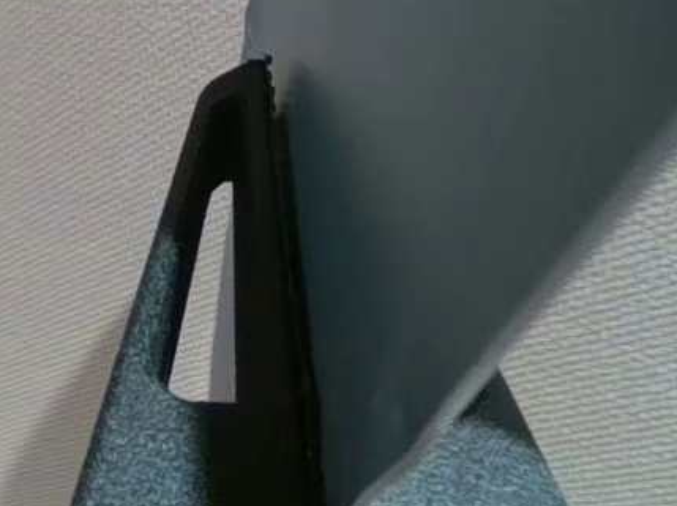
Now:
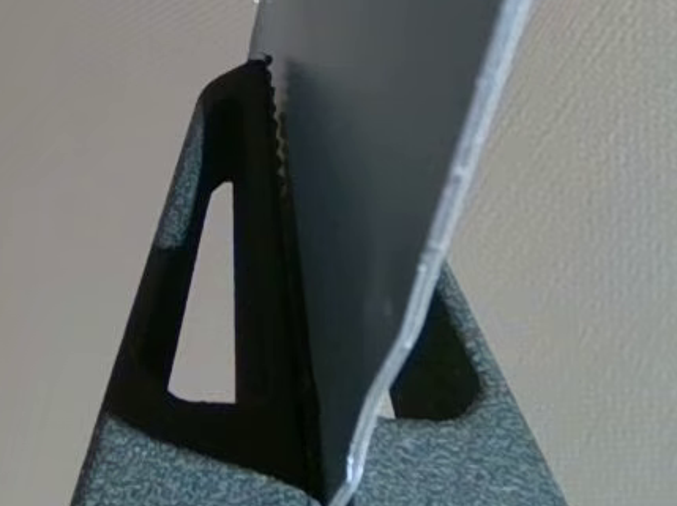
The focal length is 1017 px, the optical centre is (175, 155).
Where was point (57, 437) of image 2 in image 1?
out of view
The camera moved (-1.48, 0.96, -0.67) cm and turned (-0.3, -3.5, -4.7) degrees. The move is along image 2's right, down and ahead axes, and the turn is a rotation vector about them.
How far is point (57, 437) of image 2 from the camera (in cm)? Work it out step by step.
Same point in image 1: out of view, so can't triangulate
Depth by eye ~ 27.5 cm
